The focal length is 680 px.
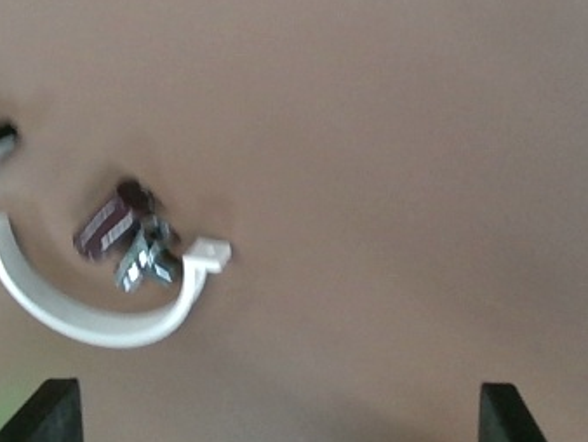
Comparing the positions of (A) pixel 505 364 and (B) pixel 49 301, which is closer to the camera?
(A) pixel 505 364

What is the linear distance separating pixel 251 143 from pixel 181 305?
5.19 inches

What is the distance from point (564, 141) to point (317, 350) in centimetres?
23.6

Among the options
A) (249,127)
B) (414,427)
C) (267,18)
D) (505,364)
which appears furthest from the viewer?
(414,427)

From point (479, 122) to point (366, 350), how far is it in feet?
0.64

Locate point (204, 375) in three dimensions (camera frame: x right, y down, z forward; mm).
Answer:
(-70, 121, 550)

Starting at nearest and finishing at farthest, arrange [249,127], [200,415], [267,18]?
[267,18] < [249,127] < [200,415]

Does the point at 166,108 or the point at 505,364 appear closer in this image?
the point at 166,108

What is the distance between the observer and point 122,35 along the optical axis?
16.17 inches

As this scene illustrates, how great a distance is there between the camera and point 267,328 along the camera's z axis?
510mm

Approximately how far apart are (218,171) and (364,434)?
0.25 meters

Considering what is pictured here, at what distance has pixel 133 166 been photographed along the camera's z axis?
0.46m

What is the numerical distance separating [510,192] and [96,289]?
0.32 metres

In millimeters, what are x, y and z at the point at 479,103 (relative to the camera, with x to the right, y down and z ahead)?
(108, -68, 385)

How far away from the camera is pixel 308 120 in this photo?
0.41 meters

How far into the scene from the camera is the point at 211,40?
0.40 meters

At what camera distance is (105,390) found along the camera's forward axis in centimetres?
58.5

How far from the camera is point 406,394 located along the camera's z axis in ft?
1.69

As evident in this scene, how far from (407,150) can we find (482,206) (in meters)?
0.06

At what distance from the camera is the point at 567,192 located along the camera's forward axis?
1.316 feet

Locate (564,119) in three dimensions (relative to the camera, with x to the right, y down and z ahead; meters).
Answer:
(0.156, -0.059, 0.378)

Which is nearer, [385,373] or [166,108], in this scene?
[166,108]

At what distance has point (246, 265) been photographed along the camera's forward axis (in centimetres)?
48.3
